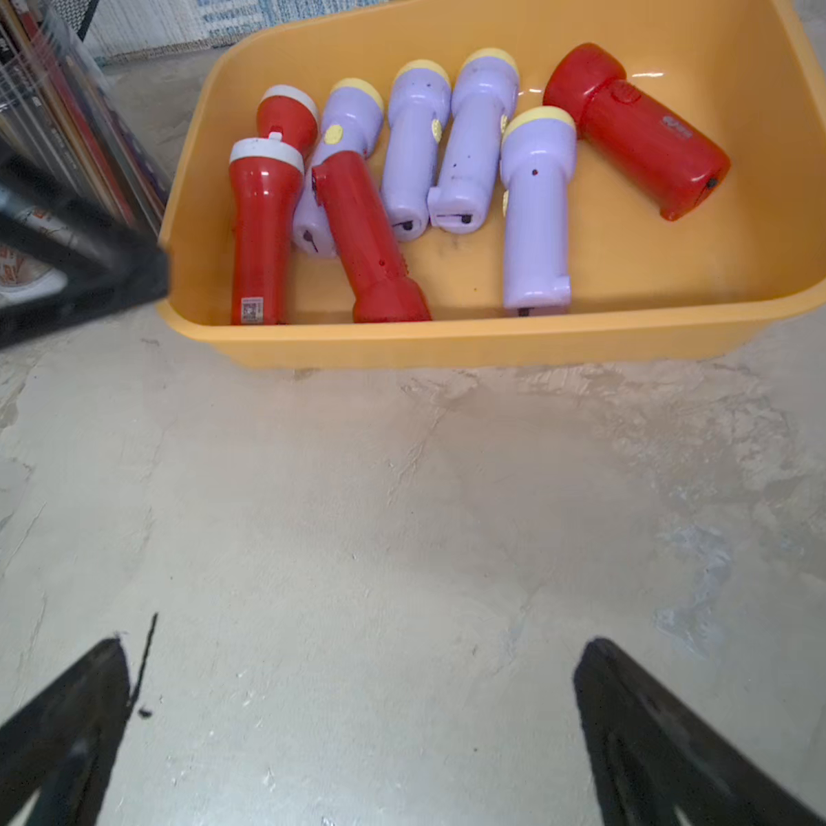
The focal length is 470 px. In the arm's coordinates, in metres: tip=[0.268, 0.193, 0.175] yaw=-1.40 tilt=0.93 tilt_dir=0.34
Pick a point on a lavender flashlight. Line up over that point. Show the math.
Lavender flashlight: at (539, 156)
Going straight down, the gripper lands at: (426, 660)
Error right in the image ≈ 0.088 m
Error up in the image ≈ 0.261 m
Image right, in the arm's axes = (cos(yaw), sin(yaw)) = (cos(-1.40), sin(-1.40)) = (0.170, -0.985)
Image up, in the arm's axes = (-sin(yaw), cos(yaw)) = (0.985, 0.170)
Move = error right × image right + error up × image up = 0.088 × (0.170, -0.985) + 0.261 × (0.985, 0.170) = (0.272, -0.042) m
Target = tip + move = (0.268, 0.193) + (0.272, -0.042) = (0.540, 0.151) m
Distance to move = √(0.272² + (-0.042)²) = 0.275 m
Already lined up (within 0.02 m)? 0.275 ≥ 0.02, so no
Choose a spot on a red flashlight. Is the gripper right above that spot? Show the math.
Red flashlight: at (645, 139)
Going straight down, the gripper lands at: (426, 660)
Error right in the image ≈ 0.150 m
Error up in the image ≈ 0.266 m
Image right, in the arm's axes = (cos(yaw), sin(yaw)) = (cos(-1.40), sin(-1.40)) = (0.170, -0.985)
Image up, in the arm's axes = (-sin(yaw), cos(yaw)) = (0.985, 0.170)
Move = error right × image right + error up × image up = 0.150 × (0.170, -0.985) + 0.266 × (0.985, 0.170) = (0.288, -0.103) m
Target = tip + move = (0.268, 0.193) + (0.288, -0.103) = (0.556, 0.090) m
Distance to move = √(0.288² + (-0.103)²) = 0.306 m
Lined up (within 0.02 m)? 0.306 ≥ 0.02, so no
